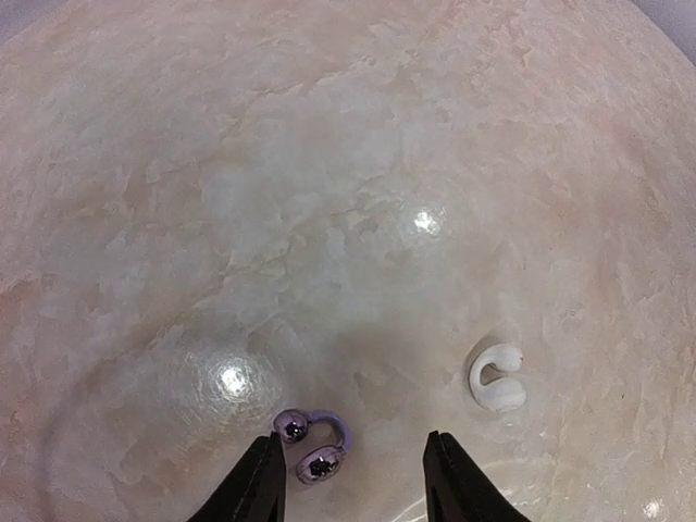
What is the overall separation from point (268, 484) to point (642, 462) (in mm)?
194

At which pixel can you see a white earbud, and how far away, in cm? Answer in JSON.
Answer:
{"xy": [496, 377], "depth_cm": 14.9}

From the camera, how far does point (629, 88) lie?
0.769ft

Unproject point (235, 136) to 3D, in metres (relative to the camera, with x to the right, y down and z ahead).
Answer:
(-0.054, -0.059, 0.170)

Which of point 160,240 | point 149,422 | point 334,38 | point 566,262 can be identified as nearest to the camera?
point 149,422

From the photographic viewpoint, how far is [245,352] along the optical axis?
141 millimetres

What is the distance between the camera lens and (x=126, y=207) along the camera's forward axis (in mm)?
152

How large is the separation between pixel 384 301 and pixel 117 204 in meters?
0.126

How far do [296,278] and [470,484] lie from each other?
4.11 inches

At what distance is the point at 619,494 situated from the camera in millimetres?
137

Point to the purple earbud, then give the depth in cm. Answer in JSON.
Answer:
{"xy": [320, 468], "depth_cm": 12.0}

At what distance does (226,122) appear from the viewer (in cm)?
17.2

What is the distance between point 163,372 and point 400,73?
0.189 m

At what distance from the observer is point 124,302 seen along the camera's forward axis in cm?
14.0

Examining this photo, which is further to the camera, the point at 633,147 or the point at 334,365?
the point at 633,147

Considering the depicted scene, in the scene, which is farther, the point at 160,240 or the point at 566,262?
the point at 566,262

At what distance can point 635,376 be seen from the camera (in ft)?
0.517

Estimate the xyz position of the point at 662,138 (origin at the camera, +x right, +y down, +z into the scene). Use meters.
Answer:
(0.248, -0.097, 0.222)

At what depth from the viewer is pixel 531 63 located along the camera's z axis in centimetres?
21.8
